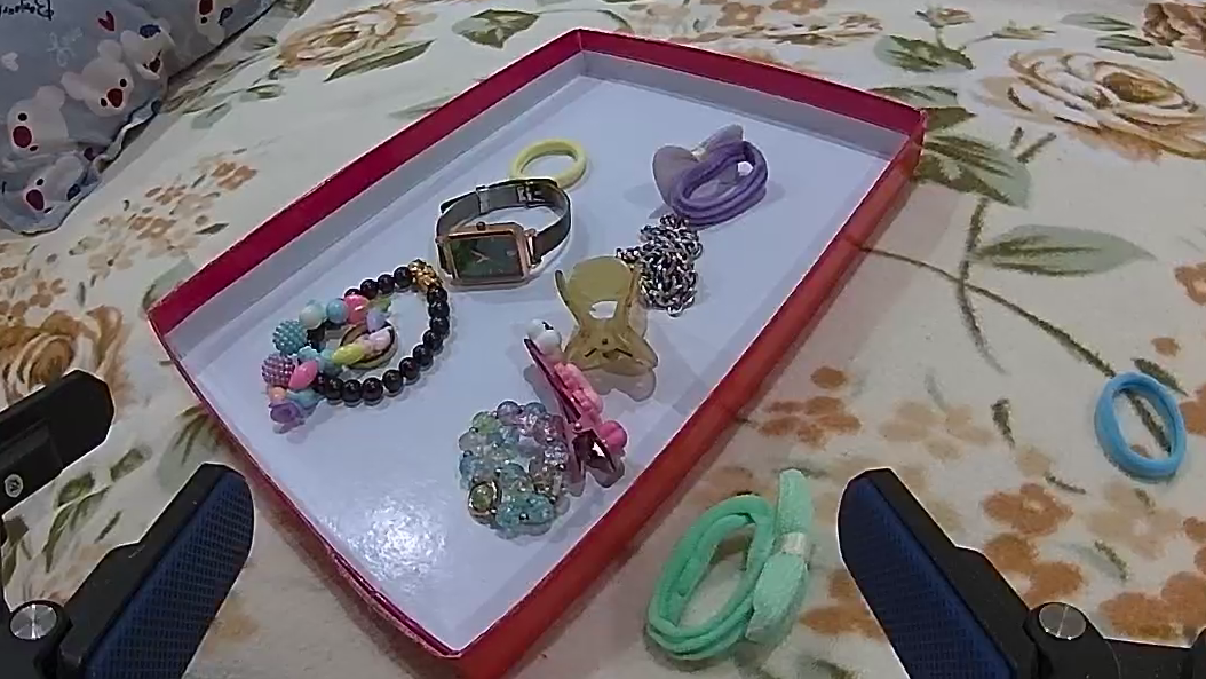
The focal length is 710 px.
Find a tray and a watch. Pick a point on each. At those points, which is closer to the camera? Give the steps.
Tray: pixel (370, 475), depth: about 22.2 cm
Watch: pixel (478, 253), depth: about 28.0 cm
Comparison: 22.2 < 28.0
Closer to the camera: tray
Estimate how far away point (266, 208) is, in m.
0.410
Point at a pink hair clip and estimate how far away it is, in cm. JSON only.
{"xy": [598, 444], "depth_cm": 20.0}
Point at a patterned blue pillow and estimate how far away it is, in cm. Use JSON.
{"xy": [46, 47], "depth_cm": 50.0}
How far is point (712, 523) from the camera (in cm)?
16.9
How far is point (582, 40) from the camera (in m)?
0.407
